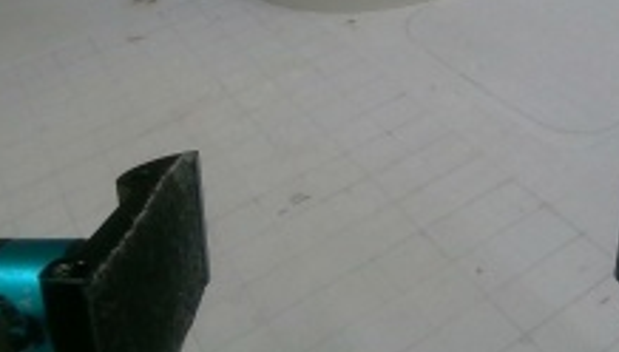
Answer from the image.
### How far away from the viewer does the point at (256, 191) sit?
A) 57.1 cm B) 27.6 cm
B)

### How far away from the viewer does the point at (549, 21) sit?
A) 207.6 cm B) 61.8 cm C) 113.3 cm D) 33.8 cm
D)

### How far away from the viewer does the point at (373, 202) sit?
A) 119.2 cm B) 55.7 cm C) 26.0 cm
C)

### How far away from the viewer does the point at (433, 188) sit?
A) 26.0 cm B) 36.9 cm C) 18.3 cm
A)

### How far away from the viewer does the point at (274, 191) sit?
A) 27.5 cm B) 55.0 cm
A)

